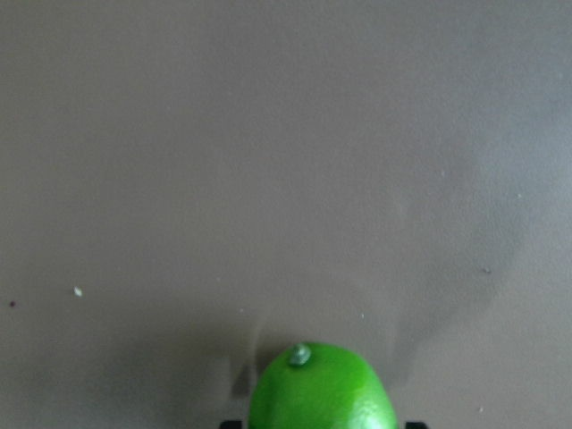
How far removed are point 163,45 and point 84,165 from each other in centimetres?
4.8

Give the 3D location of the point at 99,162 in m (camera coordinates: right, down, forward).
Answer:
(-0.063, -0.017, 0.140)

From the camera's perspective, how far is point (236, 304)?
0.158 metres

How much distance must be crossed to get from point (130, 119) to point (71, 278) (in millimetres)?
62

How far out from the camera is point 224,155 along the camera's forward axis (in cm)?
14.2

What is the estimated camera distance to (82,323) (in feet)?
0.510

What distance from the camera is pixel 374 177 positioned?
0.487 feet

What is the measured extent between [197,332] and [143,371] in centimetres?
2.7

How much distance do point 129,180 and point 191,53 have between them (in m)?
0.047

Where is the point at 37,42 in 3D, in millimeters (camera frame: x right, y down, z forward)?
(-78, -53, 129)

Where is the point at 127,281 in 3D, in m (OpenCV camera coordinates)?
(-0.059, 0.025, 0.152)

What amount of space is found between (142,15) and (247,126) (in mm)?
47

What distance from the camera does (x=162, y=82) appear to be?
0.135 meters

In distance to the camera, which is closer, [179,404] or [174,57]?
[174,57]

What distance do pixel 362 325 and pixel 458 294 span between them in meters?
0.040

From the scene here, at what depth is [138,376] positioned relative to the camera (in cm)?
16.3

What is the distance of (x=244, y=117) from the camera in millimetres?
139

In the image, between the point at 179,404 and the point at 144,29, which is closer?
the point at 144,29

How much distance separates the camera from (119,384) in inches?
6.44

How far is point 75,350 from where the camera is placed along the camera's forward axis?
0.158m
